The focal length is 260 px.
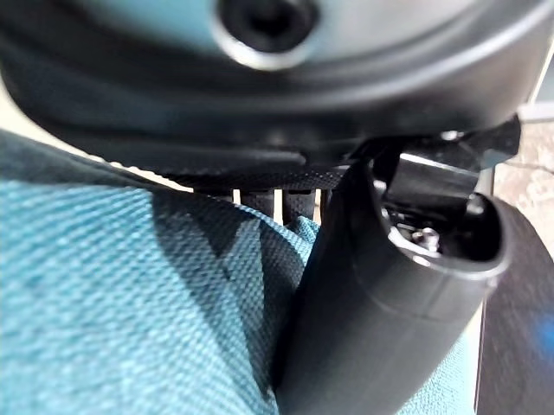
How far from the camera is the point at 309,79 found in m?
0.050

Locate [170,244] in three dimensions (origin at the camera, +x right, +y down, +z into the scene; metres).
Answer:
(-0.032, 0.007, 0.071)

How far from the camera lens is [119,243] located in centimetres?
6.3

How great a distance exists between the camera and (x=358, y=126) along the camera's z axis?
0.193 feet

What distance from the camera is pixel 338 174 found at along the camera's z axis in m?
0.079

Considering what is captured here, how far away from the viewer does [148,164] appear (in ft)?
0.230

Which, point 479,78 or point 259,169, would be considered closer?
point 479,78

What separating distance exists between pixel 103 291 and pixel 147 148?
3.4cm

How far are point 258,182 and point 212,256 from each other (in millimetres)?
26

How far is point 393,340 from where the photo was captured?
6.3 centimetres

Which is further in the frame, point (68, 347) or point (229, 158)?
point (229, 158)

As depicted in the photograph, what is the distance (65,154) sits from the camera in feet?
0.216

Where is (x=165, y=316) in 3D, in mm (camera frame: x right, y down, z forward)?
(-29, 24, 63)

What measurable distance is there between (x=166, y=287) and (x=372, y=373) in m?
0.057

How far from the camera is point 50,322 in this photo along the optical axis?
47 millimetres

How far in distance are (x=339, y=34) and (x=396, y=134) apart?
0.085 ft

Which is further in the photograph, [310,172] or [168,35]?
[310,172]

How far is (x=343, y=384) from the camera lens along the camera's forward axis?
2.83 inches

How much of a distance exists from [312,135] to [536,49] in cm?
4.4

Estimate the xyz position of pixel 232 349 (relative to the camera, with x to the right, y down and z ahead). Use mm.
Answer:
(-16, 36, 73)
